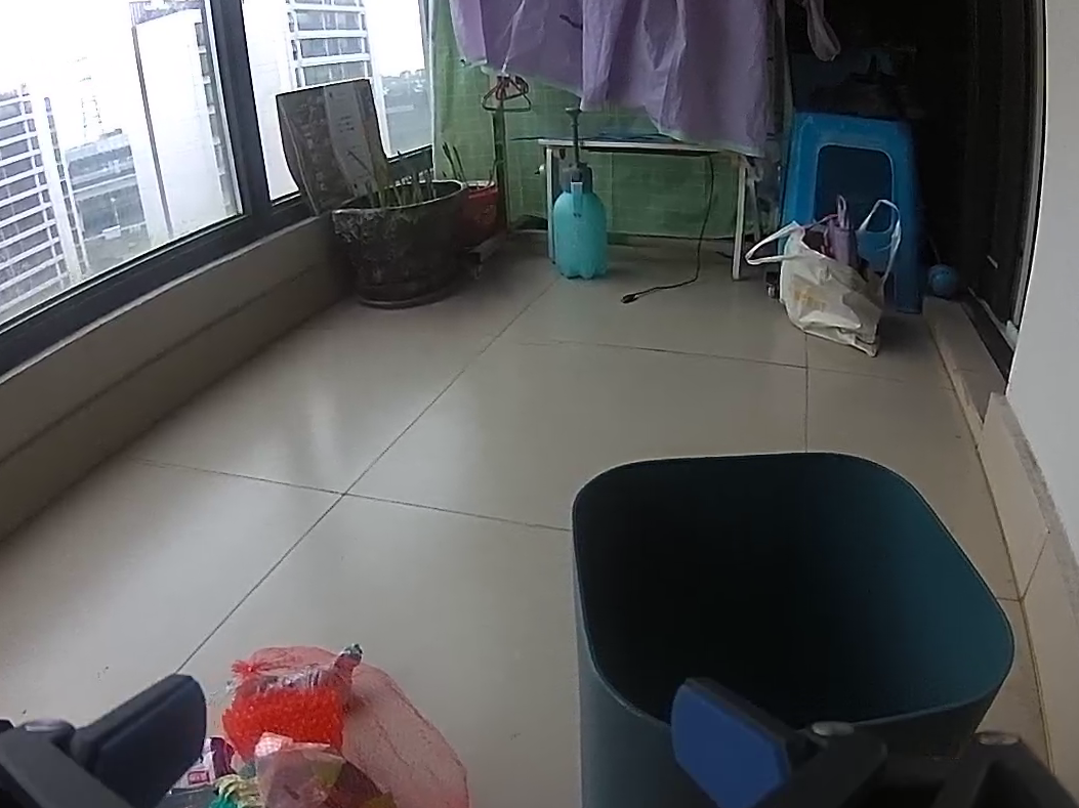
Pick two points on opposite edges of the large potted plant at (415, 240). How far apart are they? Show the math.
True size: about 26.3 cm
Edge pixels: (351, 264), (459, 225)
Apparent size = sqrt((459 - 351)^2 + (264 - 225)^2) = 115 px
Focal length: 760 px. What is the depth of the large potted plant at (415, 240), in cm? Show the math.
Depth = focal length * true size / apparent size = 760 * 26.3 / 115 = 173.8 cm
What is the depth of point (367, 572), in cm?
88.2
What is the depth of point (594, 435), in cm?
110.0
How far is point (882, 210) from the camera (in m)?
1.314
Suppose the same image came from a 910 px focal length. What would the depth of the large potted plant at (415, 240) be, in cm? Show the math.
Depth = focal length * true size / apparent size = 910 * 26.3 / 115 = 208.1 cm
